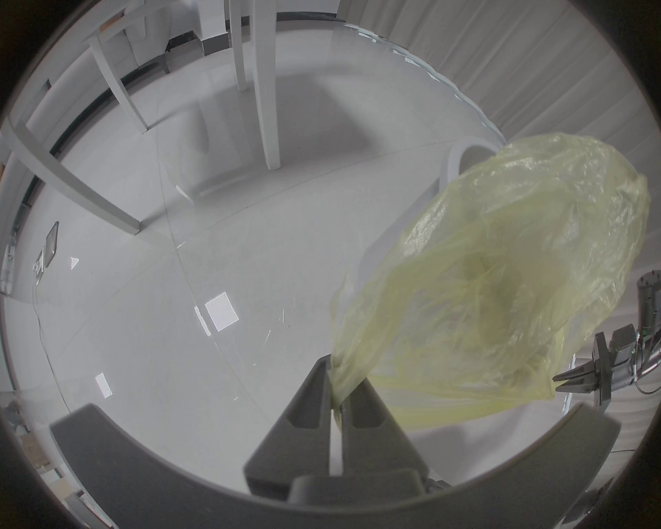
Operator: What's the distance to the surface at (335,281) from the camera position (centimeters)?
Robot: ~30.7 centimeters
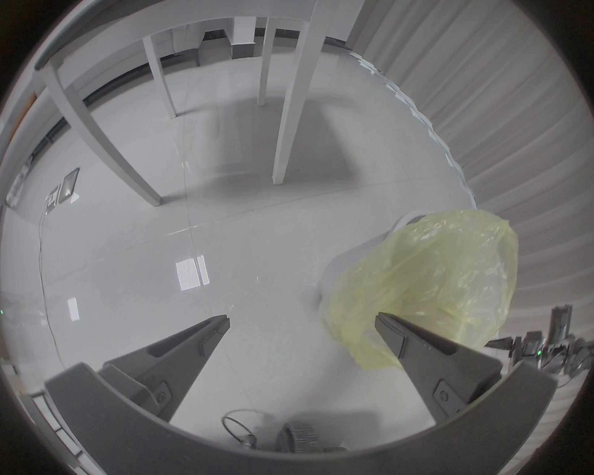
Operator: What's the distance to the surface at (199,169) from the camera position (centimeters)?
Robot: ~38.4 centimeters
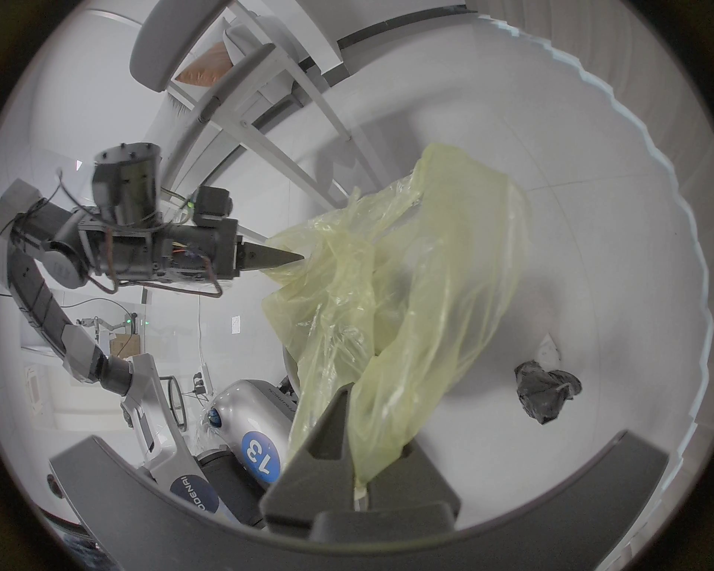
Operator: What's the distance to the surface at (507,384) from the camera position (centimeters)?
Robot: ~30.5 centimeters
